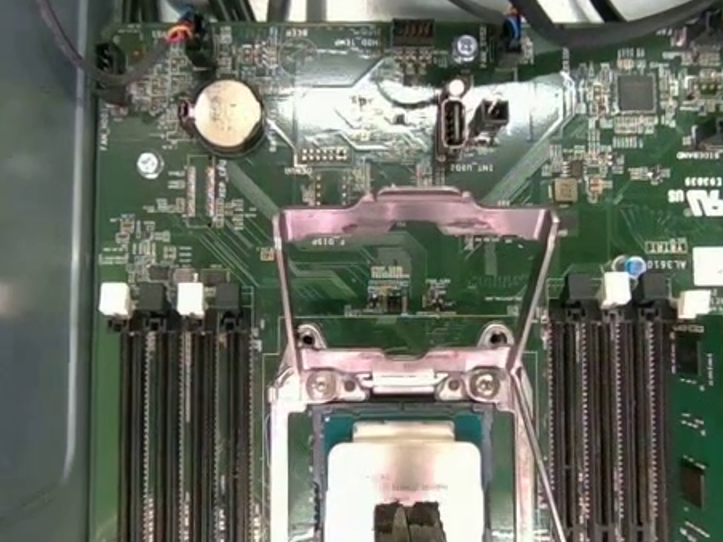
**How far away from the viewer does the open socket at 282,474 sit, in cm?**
18.2 centimeters or so.

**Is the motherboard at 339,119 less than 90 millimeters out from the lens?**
No.

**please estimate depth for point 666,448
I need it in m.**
Roughly 0.179 meters.

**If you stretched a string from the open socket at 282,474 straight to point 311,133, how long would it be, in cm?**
Just about 10.0 centimeters.

